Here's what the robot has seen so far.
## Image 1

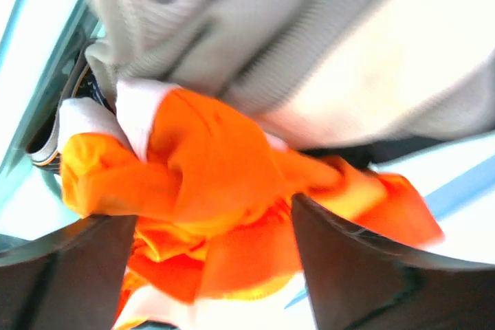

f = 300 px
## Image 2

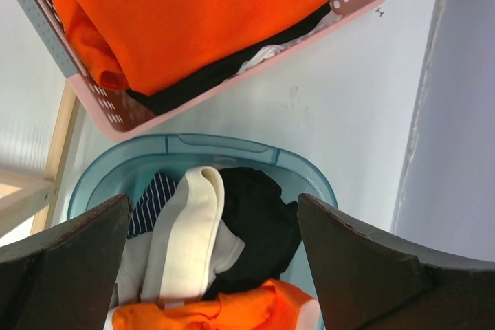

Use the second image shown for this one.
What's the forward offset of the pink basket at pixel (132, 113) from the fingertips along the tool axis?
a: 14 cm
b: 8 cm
a
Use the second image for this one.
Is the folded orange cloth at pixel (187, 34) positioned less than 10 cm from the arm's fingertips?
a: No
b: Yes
a
